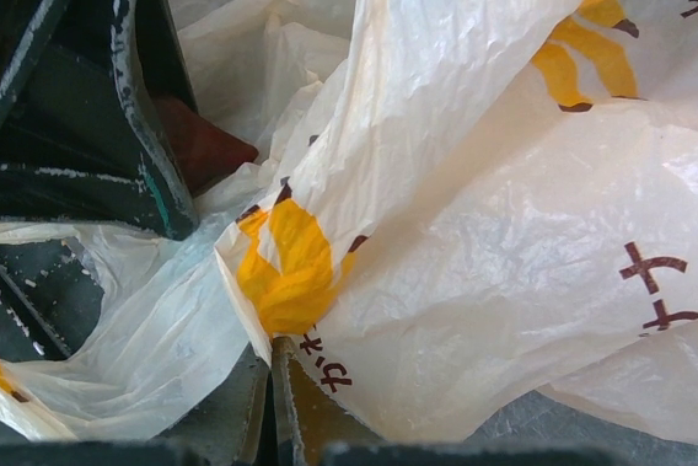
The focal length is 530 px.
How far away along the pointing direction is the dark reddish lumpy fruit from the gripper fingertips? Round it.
3 inches

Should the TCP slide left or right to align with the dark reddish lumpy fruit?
Left

